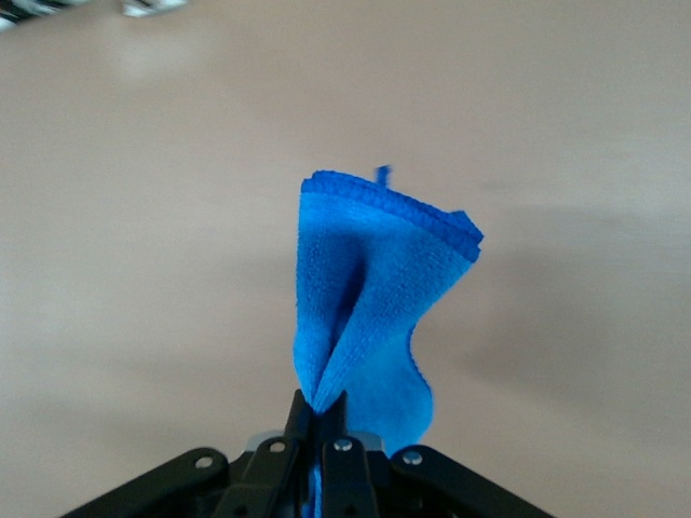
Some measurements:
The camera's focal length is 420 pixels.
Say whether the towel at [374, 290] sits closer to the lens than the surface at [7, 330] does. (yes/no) Yes
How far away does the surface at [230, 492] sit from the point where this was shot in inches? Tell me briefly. Roughly 3.6 in.
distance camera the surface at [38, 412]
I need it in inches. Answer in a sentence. Its depth is about 23.6 in.
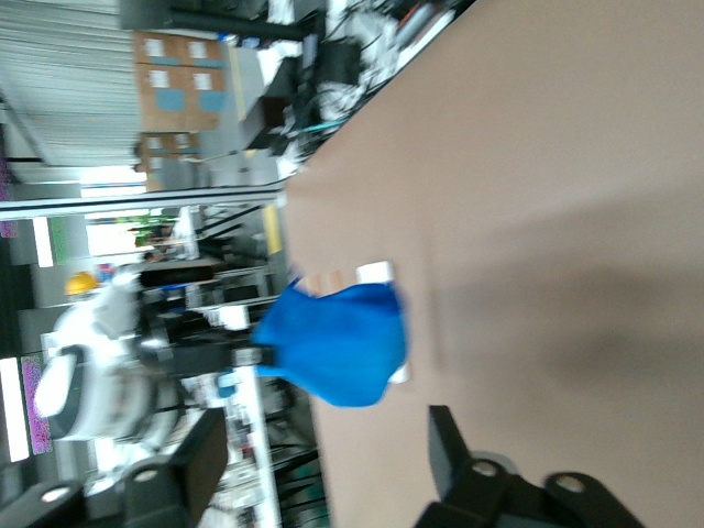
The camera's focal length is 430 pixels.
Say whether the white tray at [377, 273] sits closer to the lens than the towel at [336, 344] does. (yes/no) No
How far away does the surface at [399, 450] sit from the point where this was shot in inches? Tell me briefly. Roughly 35.4 in.
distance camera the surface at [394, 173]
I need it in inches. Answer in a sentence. Its depth is about 31.0 in.
